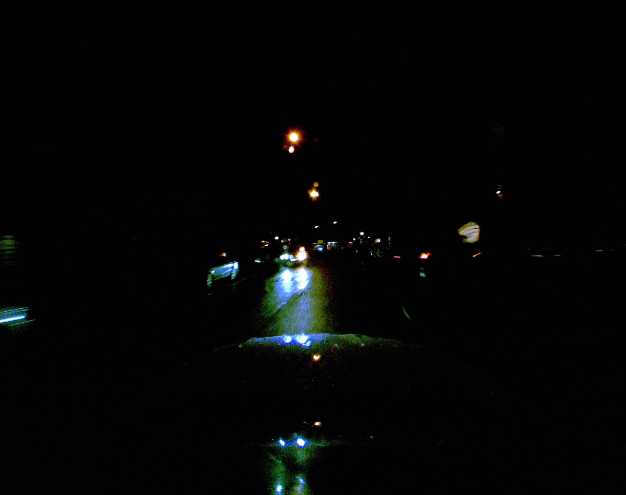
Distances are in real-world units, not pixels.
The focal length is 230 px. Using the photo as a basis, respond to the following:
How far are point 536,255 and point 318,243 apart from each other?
33666 millimetres

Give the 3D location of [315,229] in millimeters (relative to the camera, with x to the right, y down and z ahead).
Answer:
(-355, -3313, 47006)

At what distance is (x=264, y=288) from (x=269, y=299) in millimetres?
1818

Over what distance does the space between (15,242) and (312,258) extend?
1584 inches

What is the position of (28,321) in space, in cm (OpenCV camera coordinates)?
(-459, 118, 372)

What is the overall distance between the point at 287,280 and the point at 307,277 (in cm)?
132

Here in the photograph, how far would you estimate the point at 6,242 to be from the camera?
24.7 ft

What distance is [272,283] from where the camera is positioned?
32.5 ft

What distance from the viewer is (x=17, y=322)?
3561 mm

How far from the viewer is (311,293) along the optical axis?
7.47 metres

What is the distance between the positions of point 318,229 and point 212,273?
37267 millimetres

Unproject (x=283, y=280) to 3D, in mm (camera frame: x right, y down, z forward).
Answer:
(-1498, 1529, 10425)

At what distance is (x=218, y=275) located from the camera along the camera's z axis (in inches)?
417

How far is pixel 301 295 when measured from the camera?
24.2 feet

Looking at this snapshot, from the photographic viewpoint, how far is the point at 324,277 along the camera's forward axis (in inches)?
431

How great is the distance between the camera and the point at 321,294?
24.1ft

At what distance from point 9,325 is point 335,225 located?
46.1m

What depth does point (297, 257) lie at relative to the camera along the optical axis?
20.7 metres
